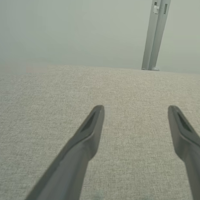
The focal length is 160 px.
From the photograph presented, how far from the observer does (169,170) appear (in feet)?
0.561

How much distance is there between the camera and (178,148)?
0.257 feet

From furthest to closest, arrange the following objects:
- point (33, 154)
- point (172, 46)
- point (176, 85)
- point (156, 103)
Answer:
point (172, 46) > point (176, 85) > point (156, 103) > point (33, 154)

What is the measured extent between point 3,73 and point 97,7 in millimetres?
411

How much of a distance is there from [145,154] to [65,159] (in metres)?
0.144

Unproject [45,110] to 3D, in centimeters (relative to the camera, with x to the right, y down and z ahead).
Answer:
(-7.9, 1.5, 25.7)

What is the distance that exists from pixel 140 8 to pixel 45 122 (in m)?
0.552

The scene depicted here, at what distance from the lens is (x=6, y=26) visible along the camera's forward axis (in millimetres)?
662

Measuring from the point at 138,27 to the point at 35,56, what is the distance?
17.34 inches

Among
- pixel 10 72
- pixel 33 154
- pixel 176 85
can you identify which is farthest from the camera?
pixel 10 72

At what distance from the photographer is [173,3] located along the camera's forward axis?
0.566 m

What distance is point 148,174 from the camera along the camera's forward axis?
0.555ft

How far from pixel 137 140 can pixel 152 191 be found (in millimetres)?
65

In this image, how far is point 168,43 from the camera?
2.130 feet

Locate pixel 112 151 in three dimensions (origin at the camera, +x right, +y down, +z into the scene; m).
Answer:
(0.015, 0.062, 0.194)

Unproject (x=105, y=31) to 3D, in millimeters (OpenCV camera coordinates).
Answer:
(25, -269, 640)

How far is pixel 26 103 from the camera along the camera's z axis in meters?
0.271

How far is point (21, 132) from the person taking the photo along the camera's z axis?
22.2 cm

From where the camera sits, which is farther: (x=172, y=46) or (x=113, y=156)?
(x=172, y=46)

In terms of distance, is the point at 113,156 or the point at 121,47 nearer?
the point at 113,156

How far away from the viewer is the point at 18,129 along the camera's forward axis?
22.6 cm

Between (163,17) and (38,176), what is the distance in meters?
0.659

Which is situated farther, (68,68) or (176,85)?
(68,68)
